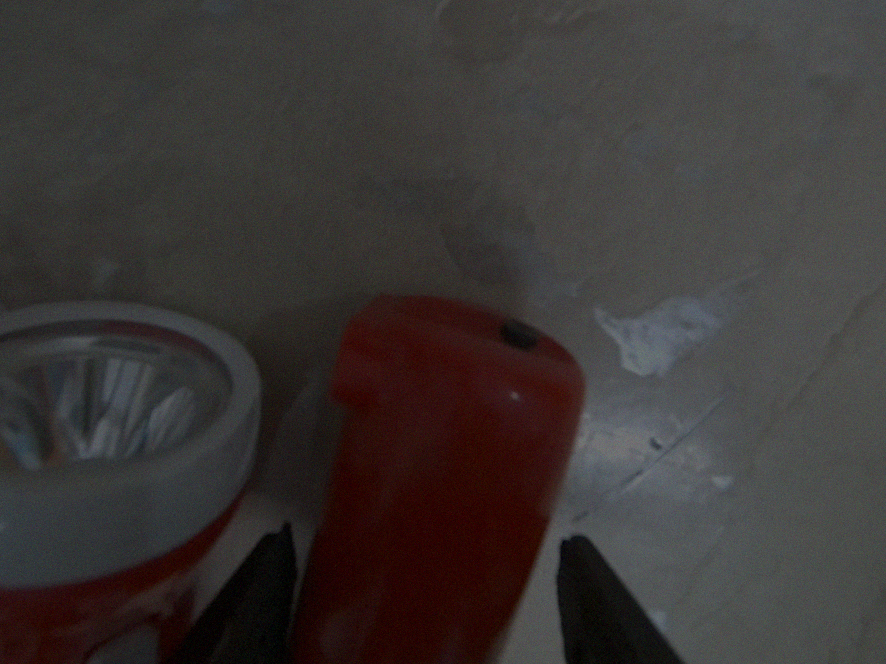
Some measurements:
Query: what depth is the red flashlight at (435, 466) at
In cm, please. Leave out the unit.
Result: 6
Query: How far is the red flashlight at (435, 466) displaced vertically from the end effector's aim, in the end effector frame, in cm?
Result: up by 4
